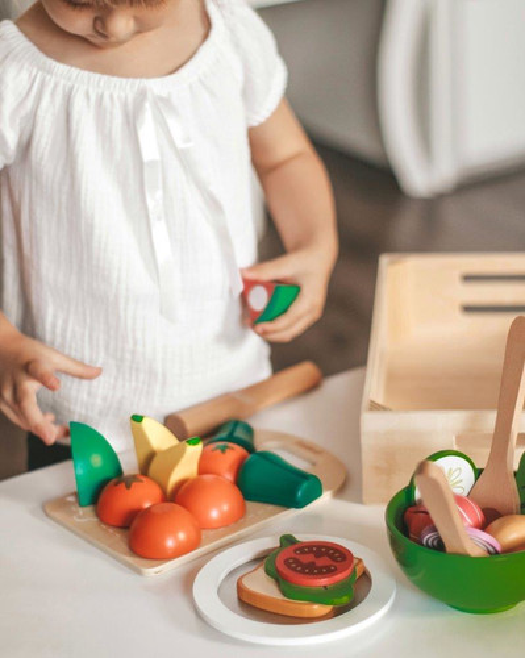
[request] What is the true 3D distance from the white plate located at <291, 629> to the wooden rolling pin located at <244, 402>? Give it in m. Digits only.
[reply] 0.41
[request] Need depth of the wooden salad spoon located at <445, 509> from the camera. Give it in m. Digits only.
[reply] 1.07
[request] If you stretched a string from the surface at <133, 274> straight to the wooden salad spoon located at <445, 509>, how long would it be? Give it in m. Digits only.
[reply] 0.49
[request] Between the toy bread slice located at <274, 596> and the surface at <217, 3>, what's closest to the camera?
[reply] toy bread slice located at <274, 596>
